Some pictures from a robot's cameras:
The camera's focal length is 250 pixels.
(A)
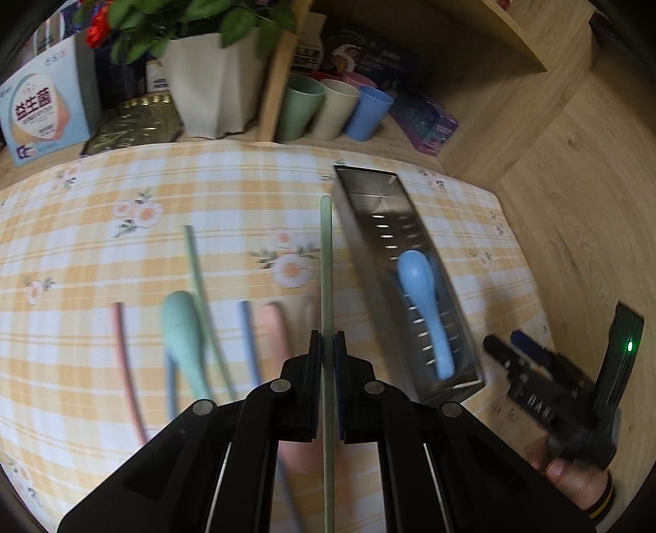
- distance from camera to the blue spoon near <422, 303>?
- 257 mm.
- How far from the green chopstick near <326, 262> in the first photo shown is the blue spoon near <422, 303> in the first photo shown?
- 153 mm.
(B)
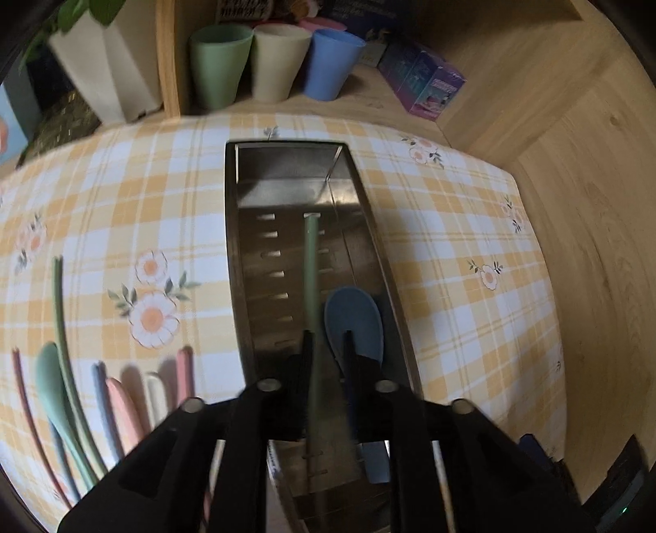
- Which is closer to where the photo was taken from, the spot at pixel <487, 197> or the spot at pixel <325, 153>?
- The spot at pixel <325, 153>.
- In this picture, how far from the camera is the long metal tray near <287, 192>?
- 201 mm.
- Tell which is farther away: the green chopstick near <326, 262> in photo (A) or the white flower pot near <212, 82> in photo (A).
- The white flower pot.
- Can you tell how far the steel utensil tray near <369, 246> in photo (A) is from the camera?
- 234 mm.
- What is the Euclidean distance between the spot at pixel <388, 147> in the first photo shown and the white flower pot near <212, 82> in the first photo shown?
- 367 mm.
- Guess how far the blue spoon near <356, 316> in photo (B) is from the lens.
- 154 mm.
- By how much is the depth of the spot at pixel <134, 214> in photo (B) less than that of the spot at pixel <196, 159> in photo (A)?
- 118 mm.
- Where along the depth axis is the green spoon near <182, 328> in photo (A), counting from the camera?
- 171 mm.
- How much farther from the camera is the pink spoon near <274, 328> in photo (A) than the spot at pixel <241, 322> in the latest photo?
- 95 mm.
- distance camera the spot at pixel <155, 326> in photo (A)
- 177 mm.
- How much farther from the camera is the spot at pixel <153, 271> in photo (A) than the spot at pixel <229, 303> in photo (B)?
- 38 mm.
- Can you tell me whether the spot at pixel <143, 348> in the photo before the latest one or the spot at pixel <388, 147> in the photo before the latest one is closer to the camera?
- The spot at pixel <143, 348> in the photo before the latest one.
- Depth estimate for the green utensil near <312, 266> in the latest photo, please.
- 183 mm.
